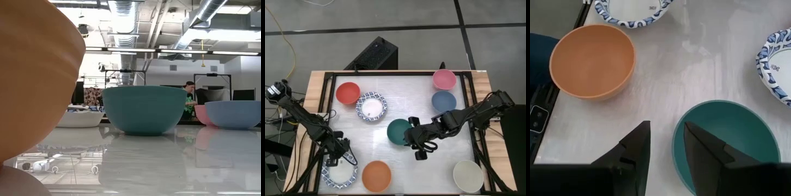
- What is the distance between the camera and the point at (599, 60)? (in millimetres) Roughly is fine.
- Somewhere near 365 millimeters.
- Give me the range from the camera to the point at (531, 44). (in millimetres) Roughly is fine.
- Roughly 491 millimeters from the viewpoint.
- Does the point at (563, 54) lie farther from the camera than the point at (668, 45)?
- No.
